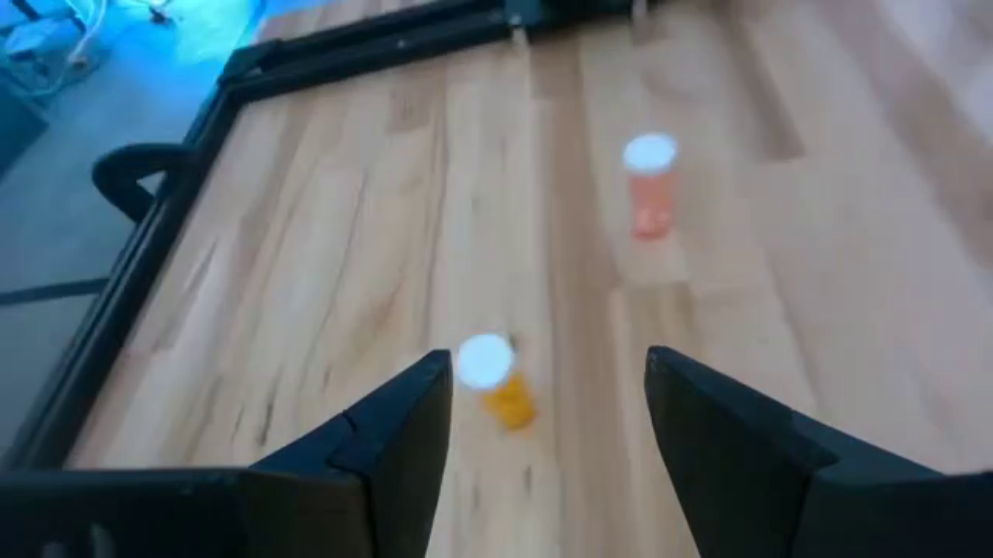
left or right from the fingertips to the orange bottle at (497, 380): left
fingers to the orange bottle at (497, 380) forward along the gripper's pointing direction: 9.0 cm
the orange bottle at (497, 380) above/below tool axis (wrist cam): down 5.6 cm
